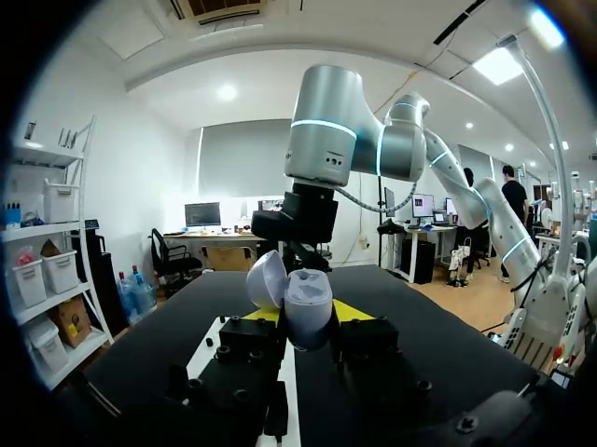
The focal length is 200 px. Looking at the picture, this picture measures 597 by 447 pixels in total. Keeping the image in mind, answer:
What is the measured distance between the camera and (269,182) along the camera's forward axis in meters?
2.881

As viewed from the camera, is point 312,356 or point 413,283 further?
point 413,283

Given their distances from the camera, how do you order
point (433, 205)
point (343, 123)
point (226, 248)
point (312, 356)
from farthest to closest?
point (433, 205)
point (226, 248)
point (312, 356)
point (343, 123)

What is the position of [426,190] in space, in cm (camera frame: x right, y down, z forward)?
(208.2, -64.5, 294.9)

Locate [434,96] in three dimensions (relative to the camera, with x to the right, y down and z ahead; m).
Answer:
(1.665, -1.726, 1.750)

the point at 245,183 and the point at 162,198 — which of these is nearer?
the point at 162,198

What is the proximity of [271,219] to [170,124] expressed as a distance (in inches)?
128.56

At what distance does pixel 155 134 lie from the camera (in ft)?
6.210

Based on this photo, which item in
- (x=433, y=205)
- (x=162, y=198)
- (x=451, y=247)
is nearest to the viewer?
(x=162, y=198)

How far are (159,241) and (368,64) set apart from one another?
9.907 ft

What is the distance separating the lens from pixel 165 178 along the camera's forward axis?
227.5 cm

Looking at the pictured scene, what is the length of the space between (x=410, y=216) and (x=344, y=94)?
3158 millimetres

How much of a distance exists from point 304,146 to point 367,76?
7.475ft

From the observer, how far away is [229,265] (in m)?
1.587

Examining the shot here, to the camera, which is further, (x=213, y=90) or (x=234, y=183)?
(x=234, y=183)

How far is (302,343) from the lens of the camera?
0.105m

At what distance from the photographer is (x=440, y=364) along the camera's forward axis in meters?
0.180

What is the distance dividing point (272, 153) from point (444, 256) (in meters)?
3.454

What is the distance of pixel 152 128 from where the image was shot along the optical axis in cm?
180.1

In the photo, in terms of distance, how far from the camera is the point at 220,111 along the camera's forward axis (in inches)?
91.09

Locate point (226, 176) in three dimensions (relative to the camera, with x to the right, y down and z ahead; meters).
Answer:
(-1.272, -0.794, 2.817)

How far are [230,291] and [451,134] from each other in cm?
420.7

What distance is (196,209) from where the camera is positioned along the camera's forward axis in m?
2.615
